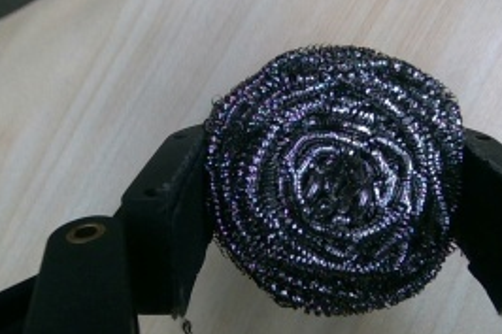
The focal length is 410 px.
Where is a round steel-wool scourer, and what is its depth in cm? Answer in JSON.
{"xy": [336, 131], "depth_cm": 8.3}
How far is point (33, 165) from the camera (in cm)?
14.0
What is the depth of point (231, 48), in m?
0.144
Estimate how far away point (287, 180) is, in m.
0.083
